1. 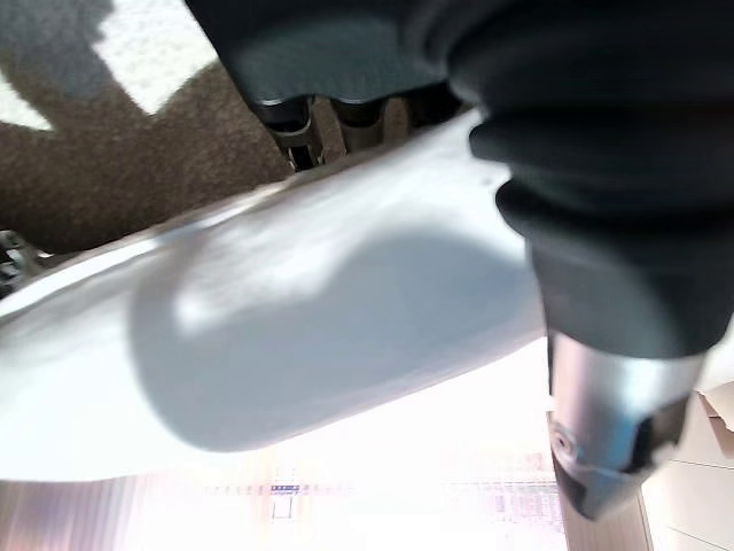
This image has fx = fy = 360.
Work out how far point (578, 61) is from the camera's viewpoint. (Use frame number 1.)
About 45mm.
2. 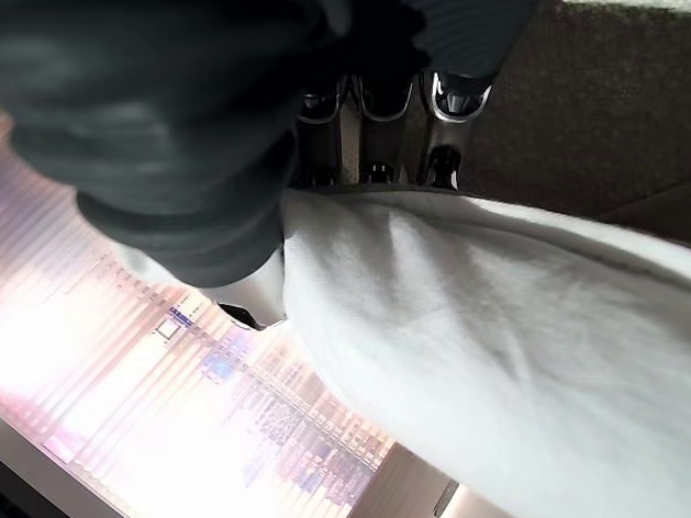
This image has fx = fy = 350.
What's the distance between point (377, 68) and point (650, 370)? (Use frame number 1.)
About 76mm.
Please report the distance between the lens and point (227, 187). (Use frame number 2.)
About 63mm.
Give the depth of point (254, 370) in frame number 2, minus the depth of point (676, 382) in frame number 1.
808mm.
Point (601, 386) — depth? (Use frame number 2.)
About 77mm.
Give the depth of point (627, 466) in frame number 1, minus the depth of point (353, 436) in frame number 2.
-826mm.
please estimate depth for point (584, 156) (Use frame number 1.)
About 50mm.
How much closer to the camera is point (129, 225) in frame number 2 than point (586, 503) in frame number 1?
24mm.
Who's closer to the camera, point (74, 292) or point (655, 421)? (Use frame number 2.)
Point (655, 421).
